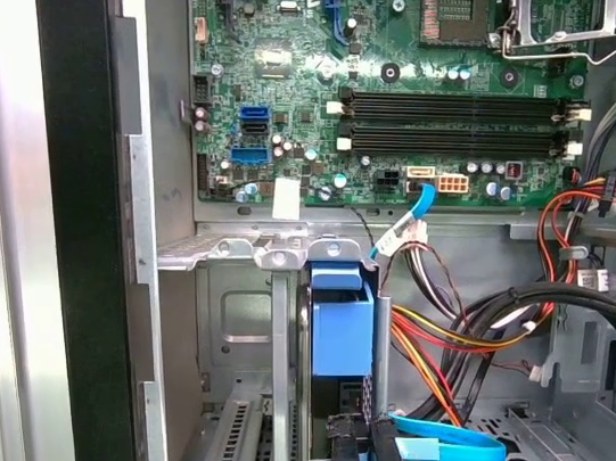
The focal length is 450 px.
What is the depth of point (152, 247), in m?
0.138
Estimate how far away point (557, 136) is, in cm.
28.1
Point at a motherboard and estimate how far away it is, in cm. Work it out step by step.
Location: (362, 98)
Opposite edges: (192, 101), (583, 101)
Apparent size = 583 - 192 = 391 px
Physical size: about 23.9 cm
Distance from the camera = focal length * physical size / apparent size = 450 * 23.9 / 391 = 27.5 cm
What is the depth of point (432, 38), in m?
0.276
